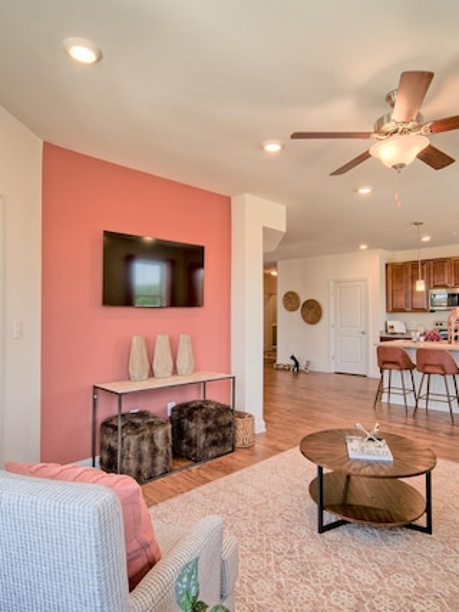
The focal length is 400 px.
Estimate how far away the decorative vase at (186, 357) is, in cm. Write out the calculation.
Opposite edges: (185, 333), (185, 375)
Actual size ≈ 39.5 cm
Apparent size = 375 − 333 = 42 px
Depth = focal length × actual size / apparent size = 400 × 39.5 / 42 = 376.2 cm
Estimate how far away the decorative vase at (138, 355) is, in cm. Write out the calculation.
Opposite edges: (139, 335), (138, 380)
Actual size ≈ 38.8 cm
Apparent size = √((139 − 138)² + (380 − 335)²) = 45 px
Depth = focal length × actual size / apparent size = 400 × 38.8 / 45 = 344.9 cm
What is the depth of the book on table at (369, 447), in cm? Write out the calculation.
Opposite edges: (346, 449), (391, 452)
Actual size ≈ 26.1 cm
Apparent size = √((391 − 346)² + (452 − 449)²) = 45 px
Depth = focal length × actual size / apparent size = 400 × 26.1 / 45 = 232.0 cm
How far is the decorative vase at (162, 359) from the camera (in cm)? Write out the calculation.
Opposite edges: (162, 334), (162, 378)
Actual size ≈ 39.4 cm
Apparent size = 378 − 334 = 44 px
Depth = focal length × actual size / apparent size = 400 × 39.4 / 44 = 358.2 cm
